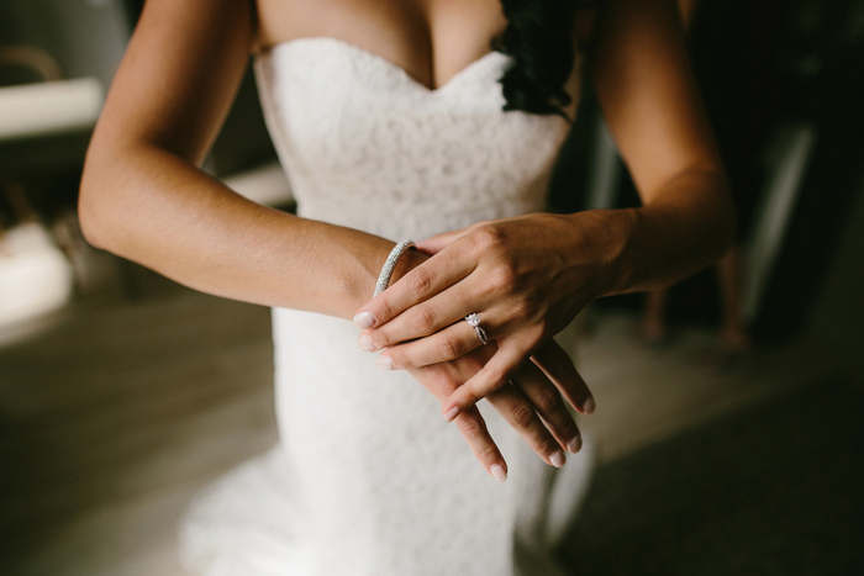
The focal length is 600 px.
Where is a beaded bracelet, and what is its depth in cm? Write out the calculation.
Location: (390, 267)
Opposite edges: (373, 296), (405, 241)
Span in pixels = √((405 − 373)² + (296 − 241)²) = 64 px
Physical span ≈ 4.2 cm
Distance = focal length × physical span ÷ span in pixels = 600 × 4.2 ÷ 64 = 39.4 cm
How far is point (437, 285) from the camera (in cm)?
37.6
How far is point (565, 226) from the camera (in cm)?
40.8
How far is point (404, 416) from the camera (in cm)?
57.2
